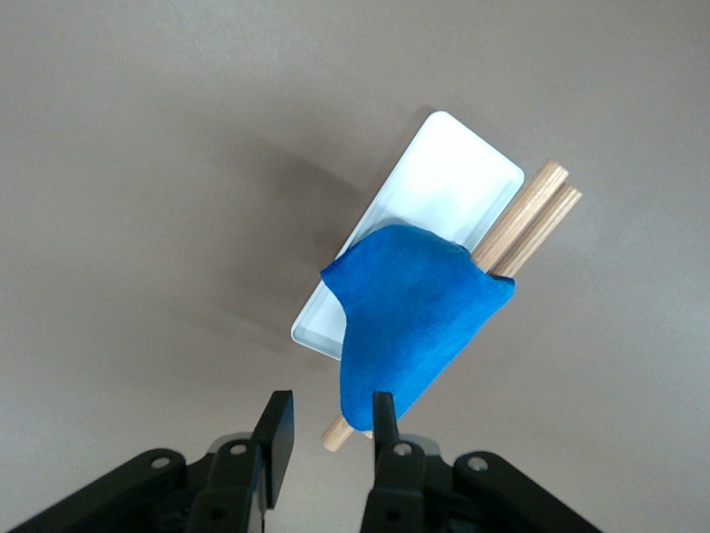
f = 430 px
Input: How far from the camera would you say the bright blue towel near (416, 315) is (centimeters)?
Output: 27.4 cm.
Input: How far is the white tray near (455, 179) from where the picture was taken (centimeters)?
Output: 37.0 cm.
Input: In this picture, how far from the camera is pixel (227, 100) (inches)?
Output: 12.4 in.
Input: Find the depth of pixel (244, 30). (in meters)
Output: 0.299 m.
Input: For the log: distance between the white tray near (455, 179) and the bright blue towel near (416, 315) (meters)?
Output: 0.152 m.
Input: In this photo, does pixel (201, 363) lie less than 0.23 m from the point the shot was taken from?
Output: No.
